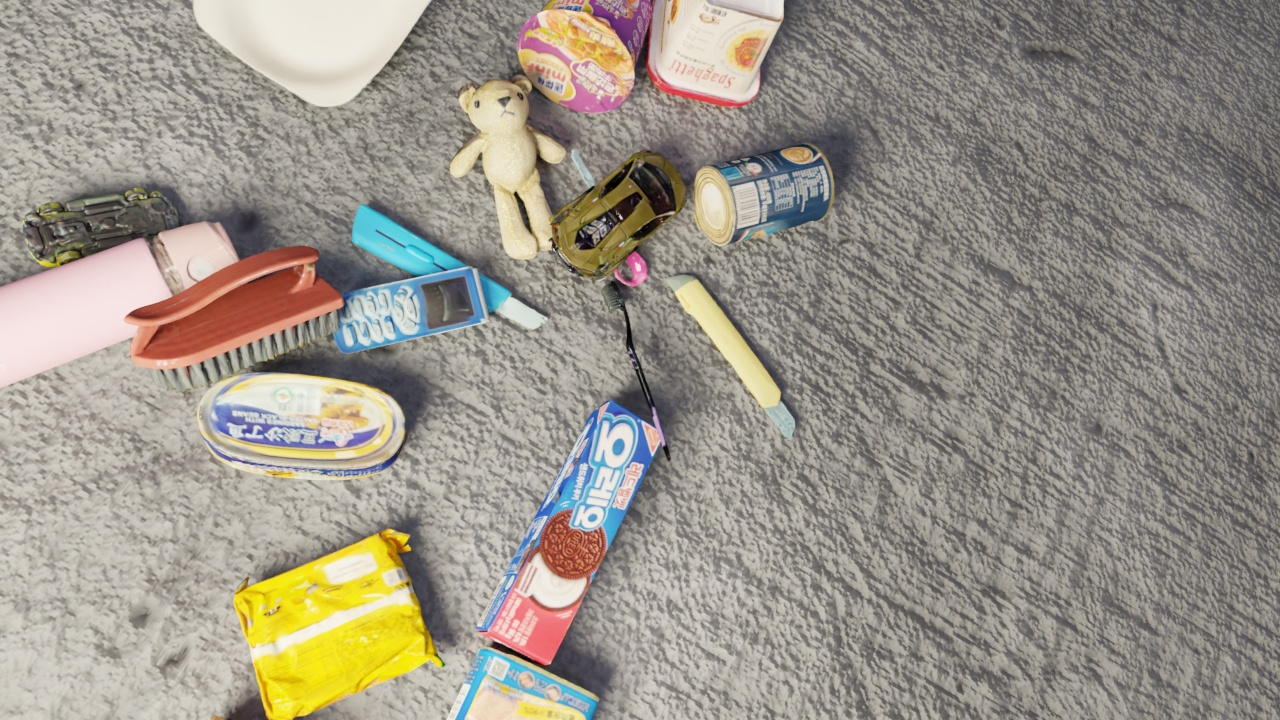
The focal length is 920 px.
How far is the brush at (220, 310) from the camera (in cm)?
66.5
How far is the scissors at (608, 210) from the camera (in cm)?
82.6
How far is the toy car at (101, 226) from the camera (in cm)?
69.9
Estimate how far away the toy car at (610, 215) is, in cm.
79.8
